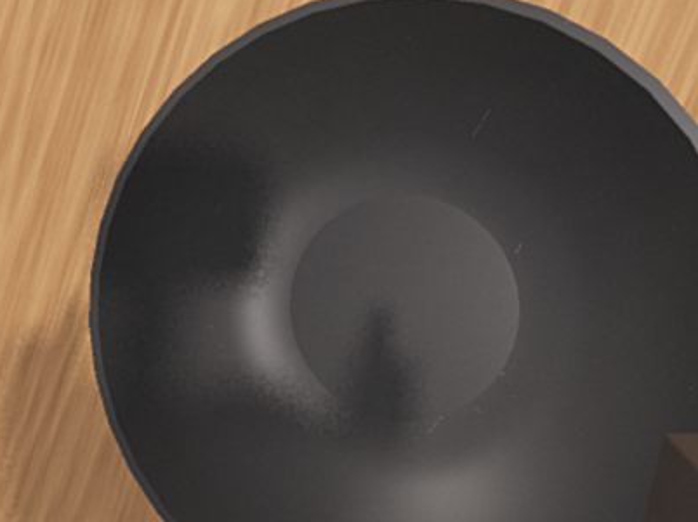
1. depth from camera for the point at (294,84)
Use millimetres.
189 mm
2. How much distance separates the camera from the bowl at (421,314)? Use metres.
0.208 m
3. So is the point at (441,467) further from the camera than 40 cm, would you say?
No
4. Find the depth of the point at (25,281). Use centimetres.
24.1 cm
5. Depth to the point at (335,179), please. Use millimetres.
211 mm
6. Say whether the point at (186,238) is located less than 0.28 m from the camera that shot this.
Yes
